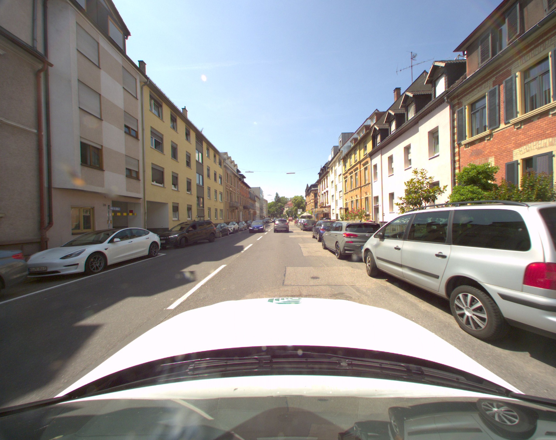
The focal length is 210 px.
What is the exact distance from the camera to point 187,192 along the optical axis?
885 inches

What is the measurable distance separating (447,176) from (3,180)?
63.6ft

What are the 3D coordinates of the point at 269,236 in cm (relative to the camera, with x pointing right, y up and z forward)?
(-110, -159, 1884)

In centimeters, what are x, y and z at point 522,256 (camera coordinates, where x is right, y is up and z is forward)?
(257, -40, 222)

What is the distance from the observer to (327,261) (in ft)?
24.7

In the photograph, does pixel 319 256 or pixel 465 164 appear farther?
pixel 465 164

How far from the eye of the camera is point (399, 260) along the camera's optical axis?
411 cm

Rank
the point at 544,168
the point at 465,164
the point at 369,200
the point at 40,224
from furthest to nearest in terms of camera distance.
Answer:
the point at 369,200, the point at 465,164, the point at 40,224, the point at 544,168

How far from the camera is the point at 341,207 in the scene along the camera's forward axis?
34241mm

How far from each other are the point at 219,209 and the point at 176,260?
2505cm

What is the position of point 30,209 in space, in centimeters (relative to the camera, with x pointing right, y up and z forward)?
(-990, 36, 819)

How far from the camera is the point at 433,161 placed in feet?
40.5

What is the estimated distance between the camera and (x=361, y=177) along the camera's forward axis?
24.6m

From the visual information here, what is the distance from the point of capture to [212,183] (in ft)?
97.4

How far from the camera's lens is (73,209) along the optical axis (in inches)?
394

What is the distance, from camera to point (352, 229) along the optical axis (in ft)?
24.3

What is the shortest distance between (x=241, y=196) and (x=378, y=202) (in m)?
35.1

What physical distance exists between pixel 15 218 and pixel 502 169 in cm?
1915

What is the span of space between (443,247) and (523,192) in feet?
16.6

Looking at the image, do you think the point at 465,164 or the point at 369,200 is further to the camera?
the point at 369,200

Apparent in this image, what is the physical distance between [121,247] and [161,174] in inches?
442

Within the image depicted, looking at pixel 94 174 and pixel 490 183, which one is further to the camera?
pixel 94 174

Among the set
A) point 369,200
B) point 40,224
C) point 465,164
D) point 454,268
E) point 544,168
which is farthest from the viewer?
point 369,200
